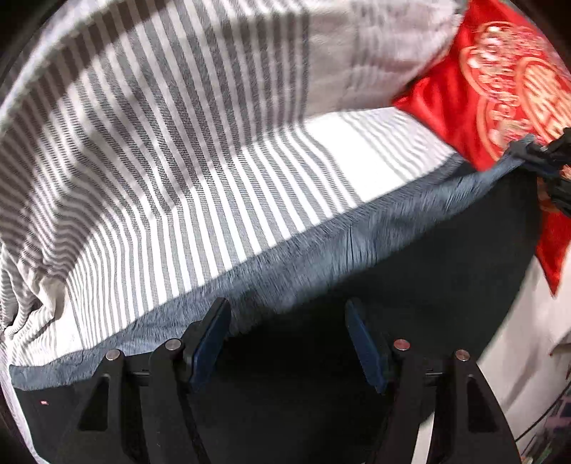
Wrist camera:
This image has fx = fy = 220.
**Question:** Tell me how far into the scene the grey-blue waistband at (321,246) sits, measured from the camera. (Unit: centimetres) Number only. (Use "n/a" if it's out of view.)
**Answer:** 14.9

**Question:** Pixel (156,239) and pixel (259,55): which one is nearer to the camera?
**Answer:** pixel (259,55)

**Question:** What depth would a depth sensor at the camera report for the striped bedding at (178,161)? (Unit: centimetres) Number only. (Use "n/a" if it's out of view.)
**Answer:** 15.3

